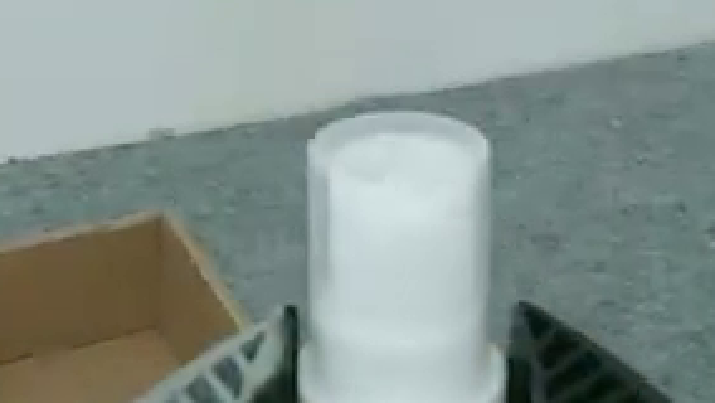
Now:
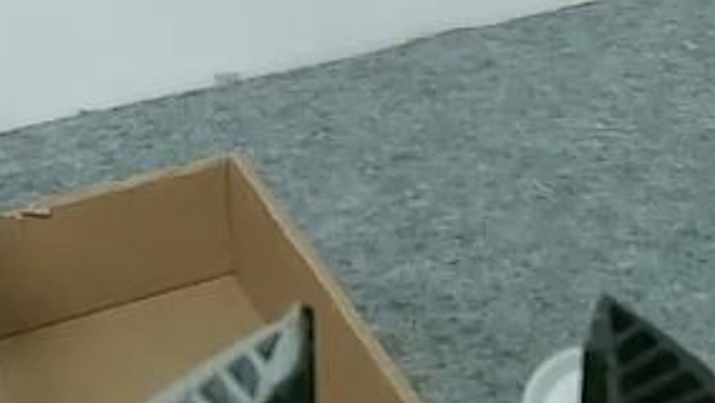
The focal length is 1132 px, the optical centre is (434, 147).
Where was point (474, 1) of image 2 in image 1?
[407, 69]
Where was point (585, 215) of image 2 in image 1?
[505, 284]
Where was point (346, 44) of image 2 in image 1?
[280, 105]
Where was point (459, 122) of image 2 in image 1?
hidden
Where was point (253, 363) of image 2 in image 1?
on the gripper
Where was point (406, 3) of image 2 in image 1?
[341, 69]
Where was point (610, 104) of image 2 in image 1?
[534, 176]
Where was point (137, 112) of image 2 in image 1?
[67, 163]
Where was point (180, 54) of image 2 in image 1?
[114, 107]
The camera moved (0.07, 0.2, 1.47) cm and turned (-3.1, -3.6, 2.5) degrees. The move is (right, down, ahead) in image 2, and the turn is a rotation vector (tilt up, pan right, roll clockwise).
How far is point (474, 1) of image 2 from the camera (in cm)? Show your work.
In image 1: (407, 69)
Lens distortion: small
Corrected for the turn = (407, 69) rotated by (3.1, 3.6, -2.5) degrees = (473, 7)
Shift in y = 7 − 1 = 6 px, too small to triangulate
Depth ≈ 67.9 cm
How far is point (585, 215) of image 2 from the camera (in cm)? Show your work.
In image 1: (505, 284)
Lens distortion: small
Corrected for the turn = (505, 284) rotated by (3.1, 3.6, -2.5) degrees = (581, 218)
Shift in x = 581 − 585 = -4 px, too small to triangulate
Depth ≈ 51.9 cm
